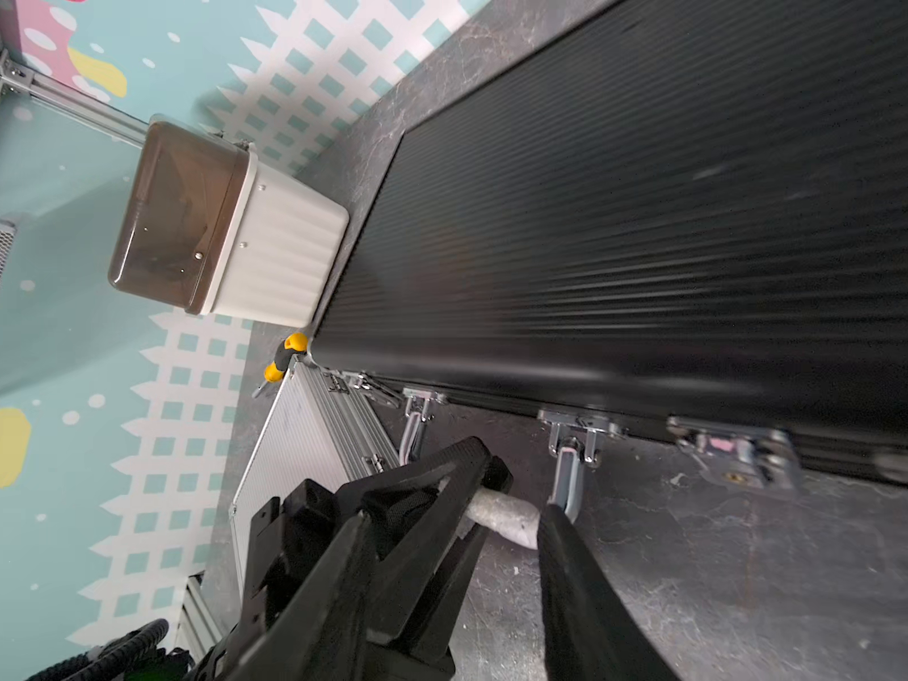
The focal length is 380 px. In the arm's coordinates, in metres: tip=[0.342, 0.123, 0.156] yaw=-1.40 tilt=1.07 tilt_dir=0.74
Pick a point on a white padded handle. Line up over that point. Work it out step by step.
White padded handle: at (503, 519)
Spot straight below the gripper: (655, 519)
Error right in the picture ≈ -0.027 m
Error up in the picture ≈ 0.003 m
Picture right, in the arm's axes = (cos(yaw), sin(yaw)) = (cos(-1.40), sin(-1.40)) = (0.170, -0.985)
Picture up, in the arm's axes = (-sin(yaw), cos(yaw)) = (0.985, 0.170)
Move = error right · picture right + error up · picture up = -0.027 · (0.170, -0.985) + 0.003 · (0.985, 0.170) = (-0.002, 0.027) m
Target = tip + move = (0.342, 0.123) + (-0.002, 0.027) = (0.340, 0.150) m
Length of the move = √((-0.002)² + 0.027²) = 0.027 m
Lined up to begin with (within 0.02 m)? 0.027 ≥ 0.02, so no
